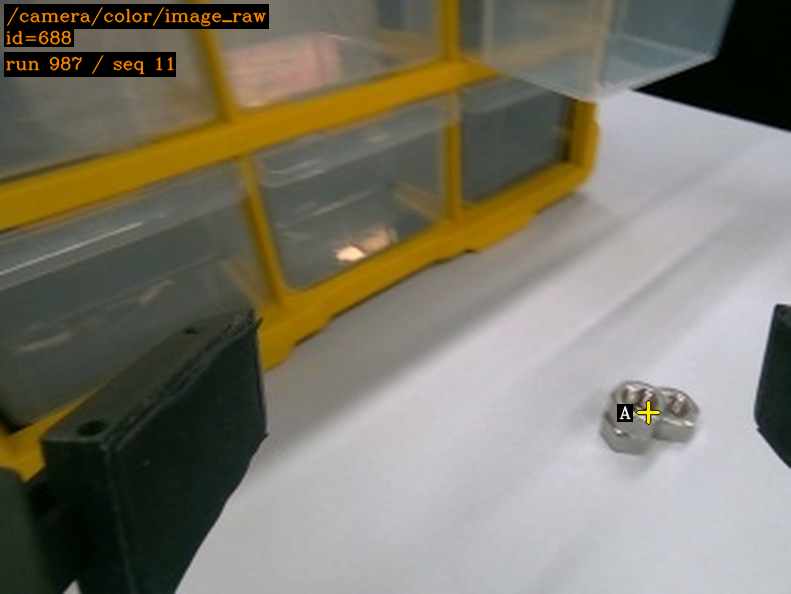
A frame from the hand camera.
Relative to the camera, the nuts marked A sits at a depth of 9 inches.
